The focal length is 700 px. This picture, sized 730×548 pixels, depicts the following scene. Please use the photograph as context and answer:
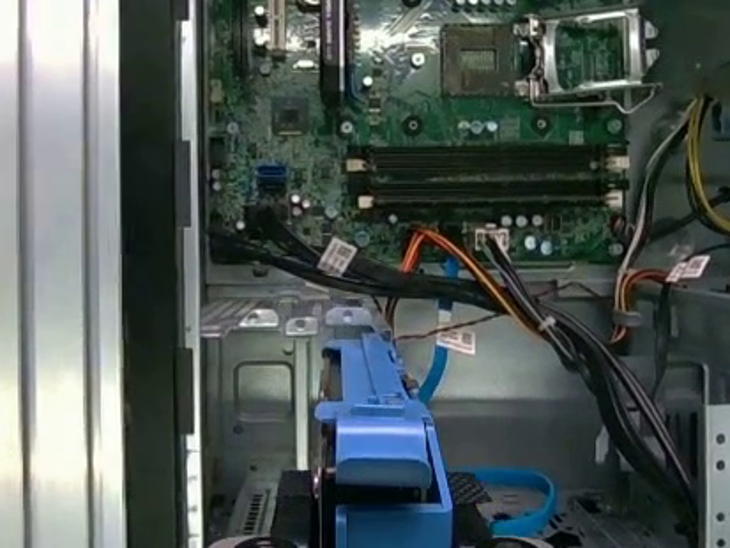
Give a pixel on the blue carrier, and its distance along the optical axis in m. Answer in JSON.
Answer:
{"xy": [384, 485], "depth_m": 0.124}

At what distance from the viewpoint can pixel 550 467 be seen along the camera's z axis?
44.7 cm

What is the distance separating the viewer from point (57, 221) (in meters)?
0.42

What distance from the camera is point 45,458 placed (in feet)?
1.41

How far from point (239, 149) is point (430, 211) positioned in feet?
0.38

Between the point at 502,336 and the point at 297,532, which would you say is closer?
the point at 297,532

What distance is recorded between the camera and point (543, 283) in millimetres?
425

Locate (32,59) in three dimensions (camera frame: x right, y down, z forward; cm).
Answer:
(-20.6, -13.3, 41.7)

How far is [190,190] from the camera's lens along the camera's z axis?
25.7 cm

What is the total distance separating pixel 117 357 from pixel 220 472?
0.310ft

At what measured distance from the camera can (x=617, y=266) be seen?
1.407 ft

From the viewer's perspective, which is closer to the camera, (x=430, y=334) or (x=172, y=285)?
(x=172, y=285)

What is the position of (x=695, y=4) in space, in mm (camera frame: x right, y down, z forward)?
(165, -135, 349)

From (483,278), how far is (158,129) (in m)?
0.19

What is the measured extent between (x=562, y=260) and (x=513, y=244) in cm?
3.4

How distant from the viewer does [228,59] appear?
40.3 cm

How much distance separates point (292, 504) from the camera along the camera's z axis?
13.3 centimetres

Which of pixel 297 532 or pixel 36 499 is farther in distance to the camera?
pixel 36 499
